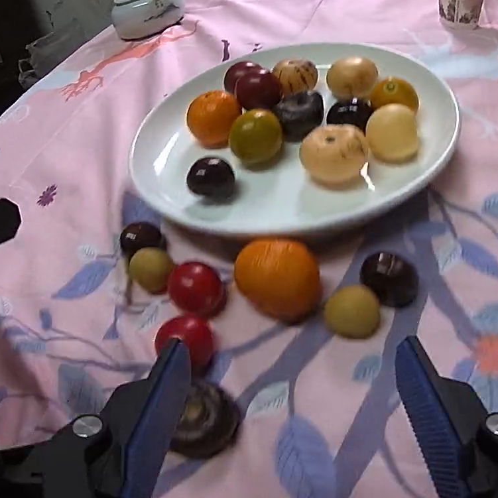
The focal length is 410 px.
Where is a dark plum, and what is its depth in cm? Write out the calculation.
Location: (210, 177)
Edges: (186, 179), (235, 179)
Size in the image = 235 − 186 = 49 px
Real size ≈ 3.4 cm
Distance = focal length × real size / size in the image = 410 × 3.4 / 49 = 28.4 cm
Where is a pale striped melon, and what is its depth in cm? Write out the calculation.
Location: (334, 154)
Edges: (299, 157), (367, 157)
Size in the image = 367 − 299 = 68 px
Real size ≈ 4.5 cm
Distance = focal length × real size / size in the image = 410 × 4.5 / 68 = 27.1 cm
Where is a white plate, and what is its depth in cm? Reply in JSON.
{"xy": [162, 179], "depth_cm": 30.1}
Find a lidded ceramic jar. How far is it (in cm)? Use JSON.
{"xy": [147, 6], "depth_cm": 57.5}
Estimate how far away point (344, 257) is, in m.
0.243
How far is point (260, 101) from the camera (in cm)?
31.9
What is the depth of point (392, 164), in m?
0.280
